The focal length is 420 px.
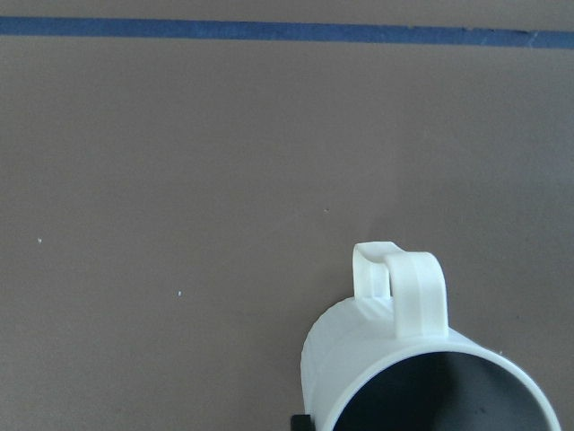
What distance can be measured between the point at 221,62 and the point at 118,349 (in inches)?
6.46

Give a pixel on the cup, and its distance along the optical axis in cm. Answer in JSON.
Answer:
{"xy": [359, 359], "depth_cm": 16.2}

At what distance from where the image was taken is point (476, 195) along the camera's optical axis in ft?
0.759

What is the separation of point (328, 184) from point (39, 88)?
0.531ft

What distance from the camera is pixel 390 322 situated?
18.1cm

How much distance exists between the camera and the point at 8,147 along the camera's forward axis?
220 millimetres

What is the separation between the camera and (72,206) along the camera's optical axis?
22.2cm

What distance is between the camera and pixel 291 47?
0.741 feet

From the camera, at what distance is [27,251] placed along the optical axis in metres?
0.221

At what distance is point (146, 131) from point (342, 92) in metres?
0.107

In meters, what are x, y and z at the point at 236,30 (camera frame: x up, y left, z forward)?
(0.101, 0.028, 0.224)

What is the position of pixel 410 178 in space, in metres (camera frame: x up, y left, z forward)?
(0.022, -0.068, 0.230)

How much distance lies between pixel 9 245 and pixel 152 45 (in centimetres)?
13.1

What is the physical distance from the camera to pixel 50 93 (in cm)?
22.1

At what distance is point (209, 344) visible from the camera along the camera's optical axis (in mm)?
226
